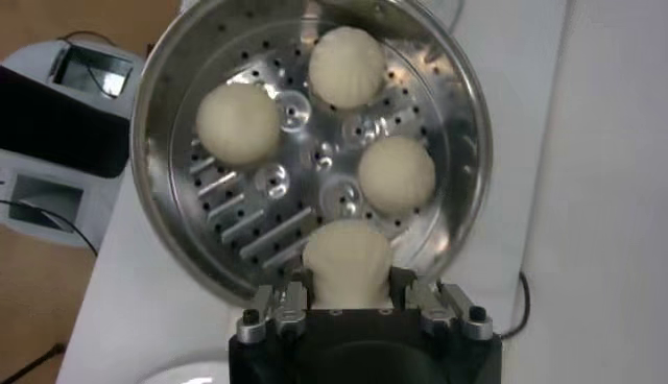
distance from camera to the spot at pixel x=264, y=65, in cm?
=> 34.7 cm
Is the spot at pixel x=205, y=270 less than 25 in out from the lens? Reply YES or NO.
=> YES
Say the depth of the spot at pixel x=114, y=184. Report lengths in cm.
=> 92.8 cm
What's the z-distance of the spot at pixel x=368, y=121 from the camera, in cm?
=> 35.3 cm
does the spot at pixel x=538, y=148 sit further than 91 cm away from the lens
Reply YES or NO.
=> NO
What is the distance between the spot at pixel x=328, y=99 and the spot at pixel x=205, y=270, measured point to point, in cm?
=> 19.4 cm
